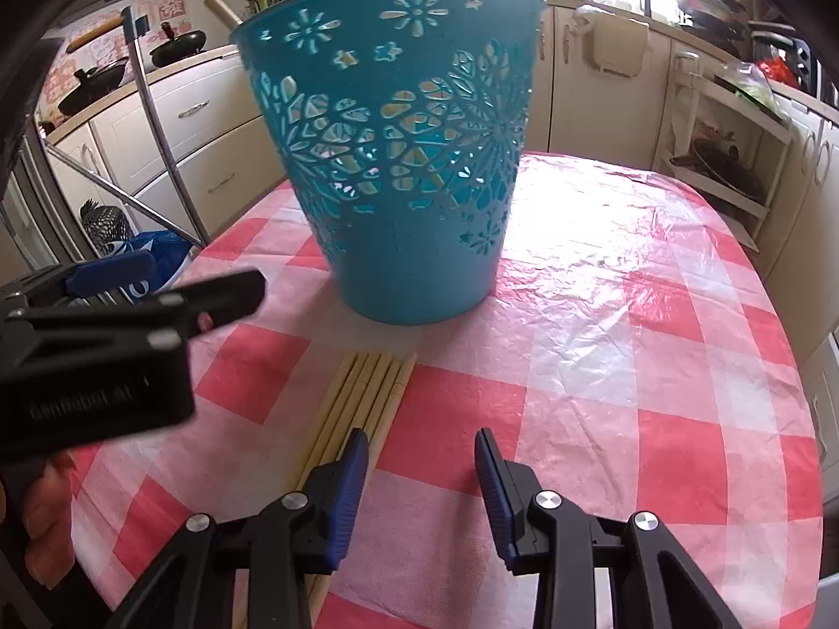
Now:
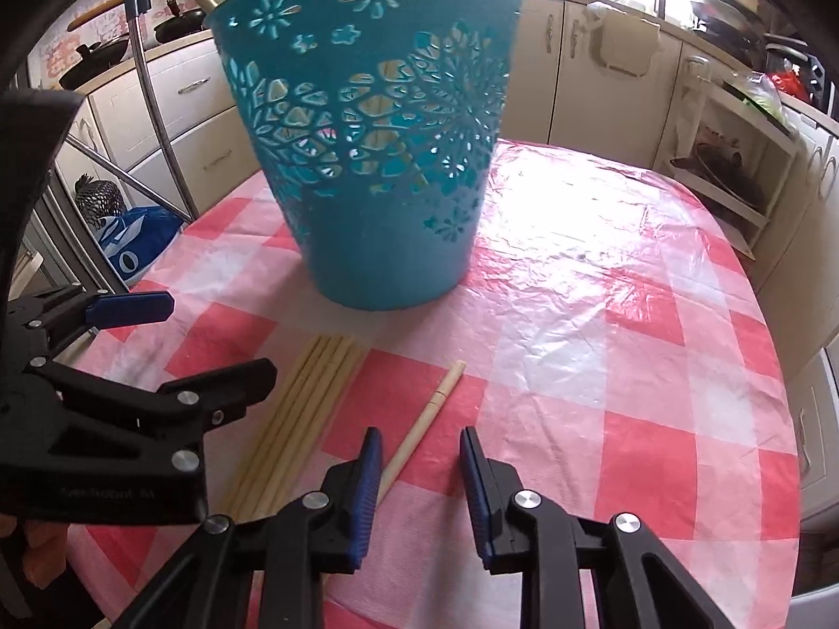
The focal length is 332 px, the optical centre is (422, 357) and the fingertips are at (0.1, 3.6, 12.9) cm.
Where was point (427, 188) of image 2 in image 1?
[463, 203]
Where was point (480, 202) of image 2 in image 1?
[508, 215]
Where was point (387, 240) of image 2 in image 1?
[424, 255]
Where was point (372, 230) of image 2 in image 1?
[408, 246]
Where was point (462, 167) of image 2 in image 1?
[494, 182]
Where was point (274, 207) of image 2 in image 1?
[293, 227]
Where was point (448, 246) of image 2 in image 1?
[480, 259]
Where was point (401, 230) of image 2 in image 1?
[436, 244]
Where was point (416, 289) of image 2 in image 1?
[448, 302]
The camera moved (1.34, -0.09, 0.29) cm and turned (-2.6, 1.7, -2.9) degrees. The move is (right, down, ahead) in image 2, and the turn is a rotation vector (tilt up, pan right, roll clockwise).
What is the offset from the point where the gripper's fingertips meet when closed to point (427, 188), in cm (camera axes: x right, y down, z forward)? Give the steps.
Same point in image 1: (463, 203)
Lens distortion: too large to triangulate
Estimated depth ≈ 11.1 cm
Right of the camera ≈ 0.2 cm
Down from the camera ≈ -6.2 cm
From the fingertips = (right, down, depth) − fingertips = (0.2, -6.2, 11.1) − (0.1, 3.6, 12.9) = (0.1, -9.8, -1.8) cm
If I closed now, would that point be between the fingertips? no
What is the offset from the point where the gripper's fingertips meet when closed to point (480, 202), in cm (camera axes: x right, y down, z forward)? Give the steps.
Same point in image 1: (508, 215)
Lens distortion: too large to triangulate
Estimated depth ≈ 14.1 cm
Right of the camera ≈ 2.7 cm
Down from the camera ≈ -7.2 cm
From the fingertips = (right, down, depth) − fingertips = (2.7, -7.2, 14.1) − (0.1, 3.6, 12.9) = (2.6, -10.8, 1.2) cm
If I closed now, would that point be between the fingertips? no
